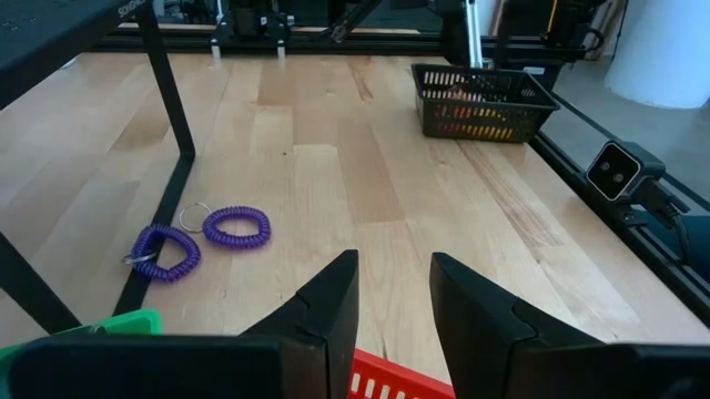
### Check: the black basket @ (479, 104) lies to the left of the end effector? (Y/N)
N

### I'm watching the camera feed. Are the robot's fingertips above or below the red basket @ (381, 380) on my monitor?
In the camera image, the robot's fingertips are above the red basket @ (381, 380).

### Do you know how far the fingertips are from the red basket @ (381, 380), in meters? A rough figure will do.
0.07 m in a straight line.

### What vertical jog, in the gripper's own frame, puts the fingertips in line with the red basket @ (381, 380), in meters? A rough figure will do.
Go 0.07 m down.

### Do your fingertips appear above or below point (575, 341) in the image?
The fingertips appear above point (575, 341) in the image.

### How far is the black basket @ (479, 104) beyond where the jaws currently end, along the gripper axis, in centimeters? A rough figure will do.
It's 31 cm.

